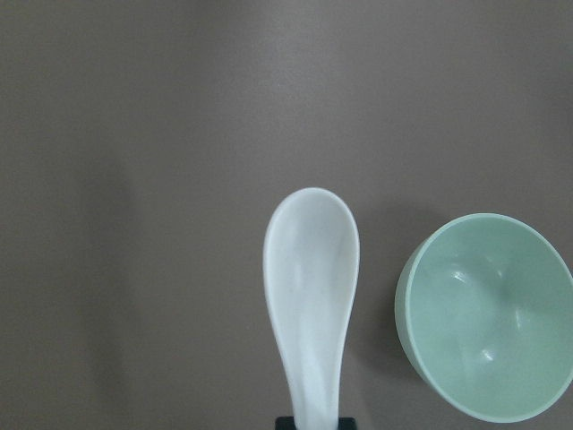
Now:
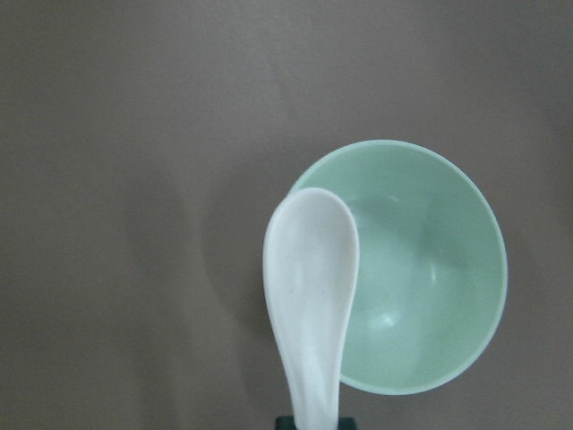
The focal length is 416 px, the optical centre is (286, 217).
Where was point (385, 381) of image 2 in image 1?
[491, 410]
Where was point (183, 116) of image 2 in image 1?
[305, 184]
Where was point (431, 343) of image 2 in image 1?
[519, 377]
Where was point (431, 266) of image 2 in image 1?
[516, 312]
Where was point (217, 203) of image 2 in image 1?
hidden
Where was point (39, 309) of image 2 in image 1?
[204, 350]
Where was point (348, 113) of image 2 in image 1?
[437, 177]
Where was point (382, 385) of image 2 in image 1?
[491, 414]
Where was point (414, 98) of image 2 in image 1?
[489, 162]
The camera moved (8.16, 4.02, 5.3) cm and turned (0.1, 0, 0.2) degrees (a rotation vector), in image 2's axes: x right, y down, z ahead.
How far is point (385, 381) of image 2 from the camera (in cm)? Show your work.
In image 1: (491, 410)
Lens distortion: small
Without the rotation = (491, 410) rotated by (-0.1, 0, -0.2) degrees = (492, 410)
Parallax in x = 492 − 385 = 107 px
Pixels from centre = 492 − 286 = 206 px
Depth = (focal length × move right − pixels from centre × move ahead) ÷ parallax = (416 × 8.16 − 206 × 5.3) ÷ 107 = (3394.56 − 1091.8) ÷ 107 = 2302.76 ÷ 107 = 21.5 cm
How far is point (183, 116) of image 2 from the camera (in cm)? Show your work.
In image 1: (305, 184)
Lens distortion: small
Without the rotation = (305, 184) rotated by (-0.1, 0, -0.2) degrees = (305, 185)
Parallax in x = 305 − 183 = 122 px
Pixels from centre = 305 − 286 = 19 px
Depth = (focal length × move right − pixels from centre × move ahead) ÷ parallax = (416 × 8.16 − 19 × 5.3) ÷ 122 = (3394.56 − 100.7) ÷ 122 = 3293.86 ÷ 122 = 27.0 cm
